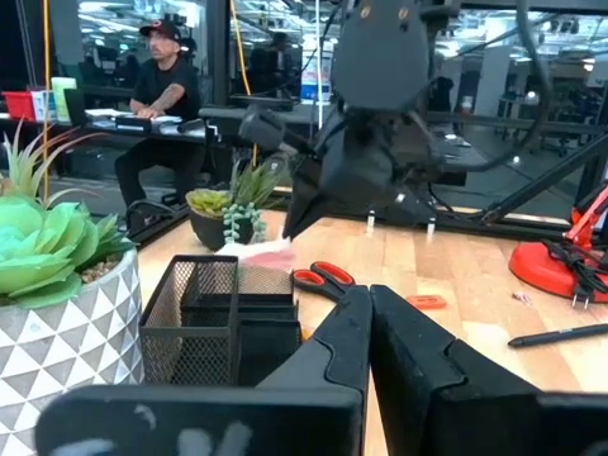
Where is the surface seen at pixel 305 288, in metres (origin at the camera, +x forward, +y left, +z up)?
(0.499, -0.003, -0.073)

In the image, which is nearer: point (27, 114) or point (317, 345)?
point (317, 345)

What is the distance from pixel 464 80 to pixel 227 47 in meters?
2.65

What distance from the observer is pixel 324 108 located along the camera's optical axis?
113.2cm

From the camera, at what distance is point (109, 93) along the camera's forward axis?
3.49m

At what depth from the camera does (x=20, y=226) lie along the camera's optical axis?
0.757 feet

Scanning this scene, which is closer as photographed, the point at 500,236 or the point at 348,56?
the point at 348,56

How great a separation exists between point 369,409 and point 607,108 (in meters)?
3.64

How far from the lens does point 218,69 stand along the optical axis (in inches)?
44.99

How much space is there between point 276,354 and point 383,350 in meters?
0.30

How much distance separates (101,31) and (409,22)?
3.87 meters

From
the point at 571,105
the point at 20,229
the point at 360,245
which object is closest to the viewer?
the point at 20,229

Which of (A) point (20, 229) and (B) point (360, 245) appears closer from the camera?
(A) point (20, 229)

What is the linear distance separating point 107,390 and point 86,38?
411.4cm

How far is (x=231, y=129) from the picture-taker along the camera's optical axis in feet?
3.72

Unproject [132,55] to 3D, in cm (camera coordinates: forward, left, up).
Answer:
(341.2, 140.4, 141.8)

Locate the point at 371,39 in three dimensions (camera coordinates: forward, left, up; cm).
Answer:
(26.0, -4.3, 12.0)

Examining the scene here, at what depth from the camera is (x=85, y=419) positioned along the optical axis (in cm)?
3.7

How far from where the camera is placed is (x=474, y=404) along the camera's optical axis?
1.72 inches

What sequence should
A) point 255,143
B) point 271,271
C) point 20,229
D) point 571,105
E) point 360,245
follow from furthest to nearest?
point 571,105 → point 360,245 → point 271,271 → point 255,143 → point 20,229

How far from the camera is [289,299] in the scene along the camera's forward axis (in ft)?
1.42

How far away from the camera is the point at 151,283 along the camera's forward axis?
488mm

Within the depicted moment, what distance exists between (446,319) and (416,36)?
310 mm
